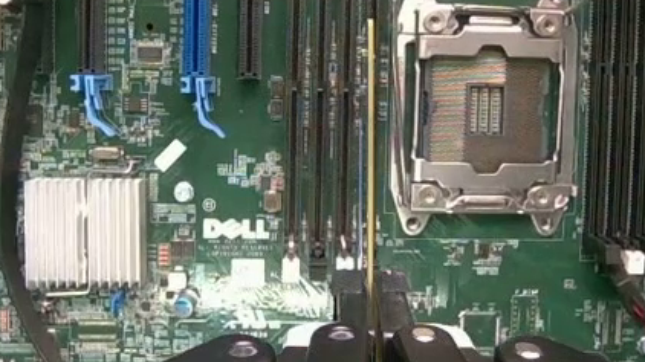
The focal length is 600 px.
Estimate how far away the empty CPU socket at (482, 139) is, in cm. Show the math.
Real size ≈ 8.3 cm
Edges: (482, 212), (484, 6)
Apparent size = sqrt((484 - 482)^2 + (212 - 6)^2) = 206 px
Depth = focal length * real size / apparent size = 600 * 8.3 / 206 = 24.2 cm
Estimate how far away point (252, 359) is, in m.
0.097
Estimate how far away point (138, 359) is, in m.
0.243
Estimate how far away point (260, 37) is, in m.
0.238
